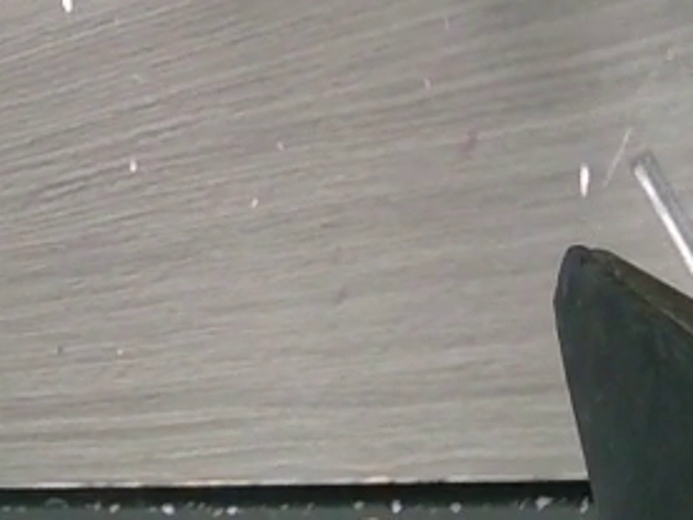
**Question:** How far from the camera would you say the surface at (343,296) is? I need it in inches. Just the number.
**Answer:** 14.5

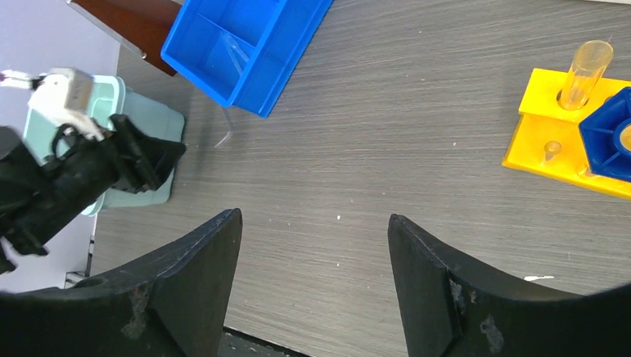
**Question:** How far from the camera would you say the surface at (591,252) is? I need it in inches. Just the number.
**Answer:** 13.2

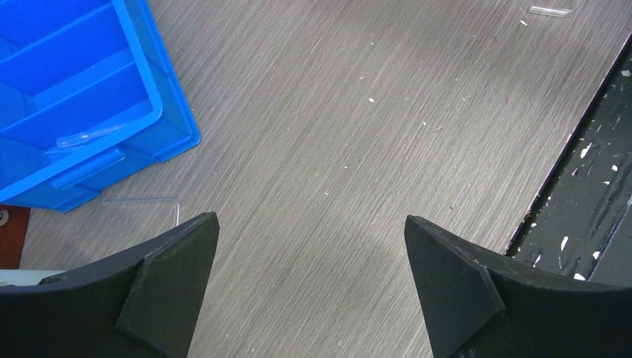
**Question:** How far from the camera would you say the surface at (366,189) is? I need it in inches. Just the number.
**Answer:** 13.2

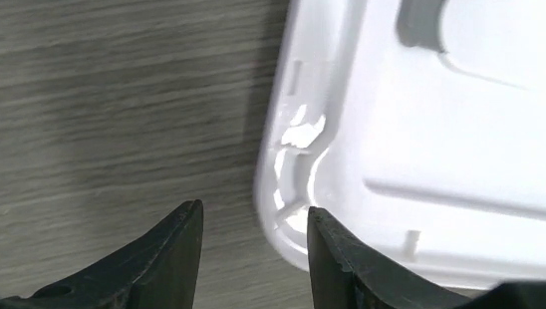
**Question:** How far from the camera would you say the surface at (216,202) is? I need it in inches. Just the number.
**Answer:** 6.9

